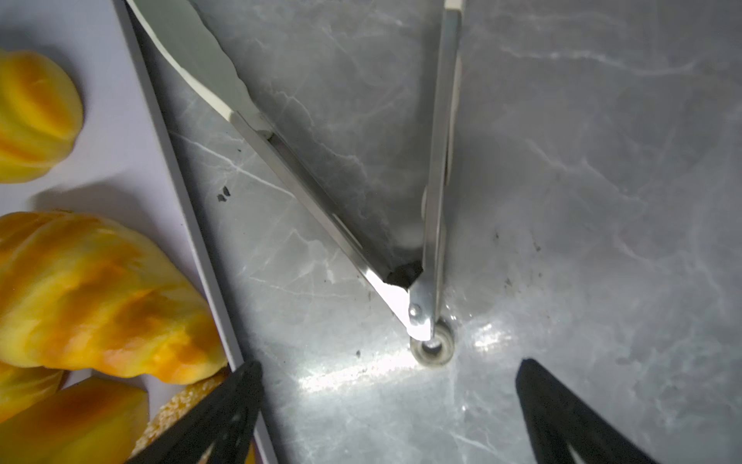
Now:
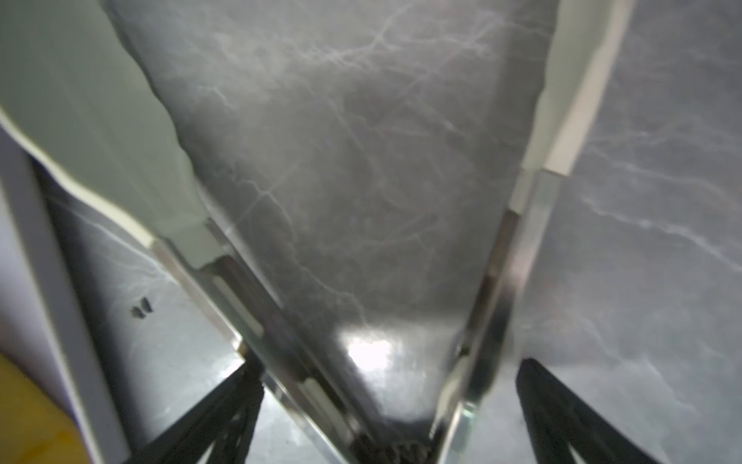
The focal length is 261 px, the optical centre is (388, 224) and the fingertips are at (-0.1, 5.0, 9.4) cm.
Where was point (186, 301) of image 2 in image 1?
[250, 184]
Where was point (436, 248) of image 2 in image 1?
[406, 109]
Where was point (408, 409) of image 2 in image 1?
[406, 238]
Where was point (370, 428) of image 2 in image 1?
[381, 258]
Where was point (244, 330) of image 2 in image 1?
[293, 171]
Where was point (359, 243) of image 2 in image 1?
[354, 117]
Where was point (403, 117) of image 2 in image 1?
[369, 25]
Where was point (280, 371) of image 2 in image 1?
[319, 201]
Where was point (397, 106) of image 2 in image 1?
[364, 19]
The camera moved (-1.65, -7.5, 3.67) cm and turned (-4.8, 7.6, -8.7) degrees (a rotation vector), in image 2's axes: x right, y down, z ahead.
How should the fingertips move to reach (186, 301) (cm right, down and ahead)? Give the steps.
In image 1: (250, 184)
Lens distortion: small
Corrected for the turn = (250, 184) rotated by (4.8, -7.6, 8.7) degrees = (209, 131)
Parallax in y = 131 - 301 = -170 px
Pixels from centre = 131 - 224 = -93 px
Depth = (focal length * move down - pixels from centre * move ahead) / parallax = (261 * (-7.5) - (-93) * 3.67) / (-170) = (-1957.5 - (-341.31)) / (-170) = -1616.19 / (-170) = 9.5 cm
Right of the camera = (x - centre x) * depth / focal length = (186 - 388) * 9.5 / 261 = -7.4 cm
Down from the camera = (y - centre y) * depth / focal length = (301 - 224) * 9.5 / 261 = 2.8 cm
Offset = (right, down, depth) - fingertips = (-7.4, 2.8, 9.5) - (-0.1, 5.0, 9.4) = (-7.3, -2.2, 0.1) cm
Between the fingers? no
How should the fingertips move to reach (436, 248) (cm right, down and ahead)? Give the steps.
In image 1: (406, 109)
Lens distortion: small
Corrected for the turn = (406, 109) rotated by (4.8, -7.6, 8.7) degrees = (391, 84)
Parallax in y = 84 - 248 = -164 px
Pixels from centre = 84 - 224 = -140 px
Depth = (focal length * move down - pixels from centre * move ahead) / parallax = (261 * (-7.5) - (-140) * 3.67) / (-164) = (-1957.5 - (-513.8)) / (-164) = -1443.7 / (-164) = 8.8 cm
Right of the camera = (x - centre x) * depth / focal length = (436 - 388) * 8.8 / 261 = 1.6 cm
Down from the camera = (y - centre y) * depth / focal length = (248 - 224) * 8.8 / 261 = 0.8 cm
Offset = (right, down, depth) - fingertips = (1.6, 0.8, 8.8) - (-0.1, 5.0, 9.4) = (1.7, -4.2, -0.6) cm
Between the fingers? no
